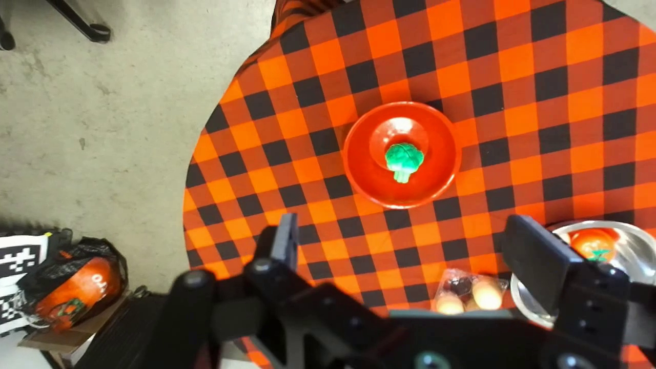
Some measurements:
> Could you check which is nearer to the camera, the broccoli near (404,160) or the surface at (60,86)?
the broccoli near (404,160)
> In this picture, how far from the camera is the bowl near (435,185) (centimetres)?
56 centimetres
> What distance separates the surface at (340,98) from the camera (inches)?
22 inches
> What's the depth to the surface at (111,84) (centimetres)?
137 centimetres
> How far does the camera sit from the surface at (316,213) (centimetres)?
67 centimetres
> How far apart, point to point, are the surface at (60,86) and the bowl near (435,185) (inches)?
59 inches
